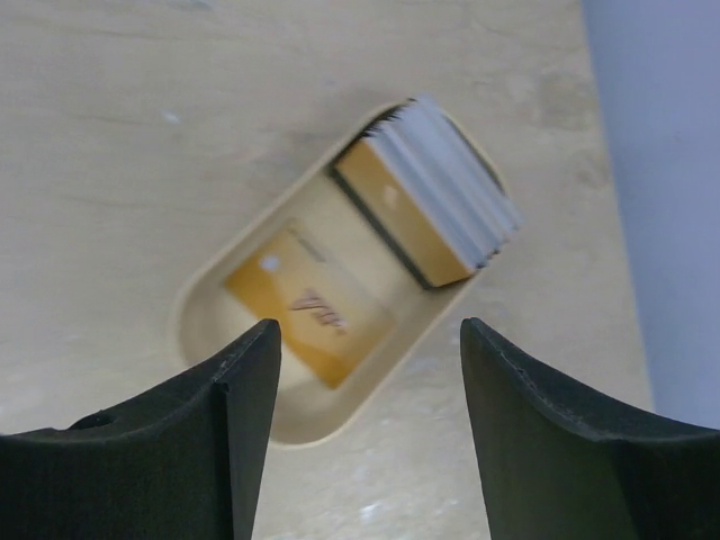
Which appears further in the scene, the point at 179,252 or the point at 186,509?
the point at 179,252

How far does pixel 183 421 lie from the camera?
76 millimetres

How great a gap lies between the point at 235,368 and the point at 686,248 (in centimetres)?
33.2

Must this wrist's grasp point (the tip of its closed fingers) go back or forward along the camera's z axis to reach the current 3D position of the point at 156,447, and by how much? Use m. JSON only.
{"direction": "back", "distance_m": 0.084}

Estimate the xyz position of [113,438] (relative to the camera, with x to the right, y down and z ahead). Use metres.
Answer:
(-0.031, 0.021, 0.061)

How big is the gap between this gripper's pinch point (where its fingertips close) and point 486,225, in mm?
125

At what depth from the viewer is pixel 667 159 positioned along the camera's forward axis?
0.327m

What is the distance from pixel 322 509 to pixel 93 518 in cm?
23.9

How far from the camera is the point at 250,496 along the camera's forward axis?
112mm

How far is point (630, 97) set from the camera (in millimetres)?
348

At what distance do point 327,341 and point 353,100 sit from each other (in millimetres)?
144

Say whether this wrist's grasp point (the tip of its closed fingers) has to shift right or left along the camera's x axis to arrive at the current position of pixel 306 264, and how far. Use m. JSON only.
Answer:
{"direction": "left", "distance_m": 0.033}

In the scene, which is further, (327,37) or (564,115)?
(564,115)

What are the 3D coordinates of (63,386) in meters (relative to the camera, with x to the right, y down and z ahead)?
(-0.146, 0.057, 0.242)

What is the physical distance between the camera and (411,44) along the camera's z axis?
12.18 inches

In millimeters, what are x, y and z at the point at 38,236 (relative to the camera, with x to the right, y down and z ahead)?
(-158, -16, 244)

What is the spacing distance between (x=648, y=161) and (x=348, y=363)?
10.14 inches

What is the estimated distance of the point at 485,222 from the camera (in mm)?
250

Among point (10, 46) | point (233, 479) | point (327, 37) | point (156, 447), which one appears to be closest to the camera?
point (156, 447)

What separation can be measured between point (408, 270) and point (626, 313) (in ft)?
0.563

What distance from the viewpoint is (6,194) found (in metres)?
0.242

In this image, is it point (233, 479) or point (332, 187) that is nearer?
point (233, 479)

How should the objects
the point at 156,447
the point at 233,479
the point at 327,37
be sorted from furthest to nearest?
the point at 327,37, the point at 233,479, the point at 156,447

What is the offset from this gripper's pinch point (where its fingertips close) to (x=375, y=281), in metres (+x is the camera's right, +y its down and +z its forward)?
(0.006, -0.011, 0.139)

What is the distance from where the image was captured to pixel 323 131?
28.9 centimetres

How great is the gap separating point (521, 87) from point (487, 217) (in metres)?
0.133

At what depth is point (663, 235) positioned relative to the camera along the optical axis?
337mm
